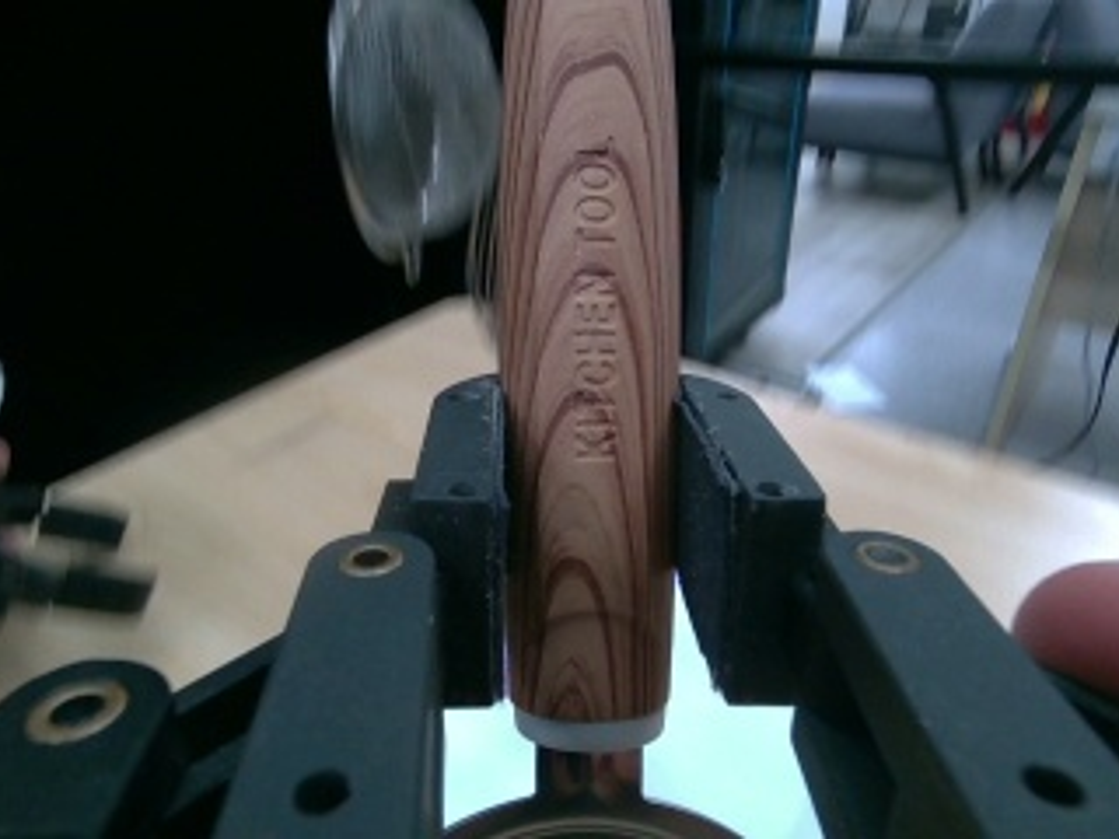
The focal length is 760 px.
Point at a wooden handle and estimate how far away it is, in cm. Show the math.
Location: (589, 176)
Endpoints: (501, 375), (676, 375)
Span in pixels = 676 - 501 = 175 px
Actual span ≈ 2.1 cm
Depth = focal length · actual span / span in pixels = 760 · 2.1 / 175 = 9.1 cm
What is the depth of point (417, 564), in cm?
6.9
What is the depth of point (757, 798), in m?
0.276
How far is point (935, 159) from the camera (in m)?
2.780
